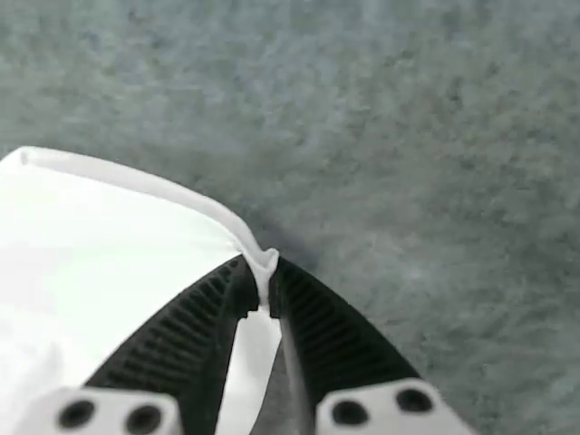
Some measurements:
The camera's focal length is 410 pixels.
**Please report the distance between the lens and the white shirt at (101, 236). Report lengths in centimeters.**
13.1 centimeters

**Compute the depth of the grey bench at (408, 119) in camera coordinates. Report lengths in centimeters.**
11.9 centimeters

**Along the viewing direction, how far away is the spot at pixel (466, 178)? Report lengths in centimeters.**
12.5 centimeters

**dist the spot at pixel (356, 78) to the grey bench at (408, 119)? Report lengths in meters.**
0.019 meters

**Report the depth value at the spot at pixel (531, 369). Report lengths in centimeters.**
15.4 centimeters

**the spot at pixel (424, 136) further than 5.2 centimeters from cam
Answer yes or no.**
yes

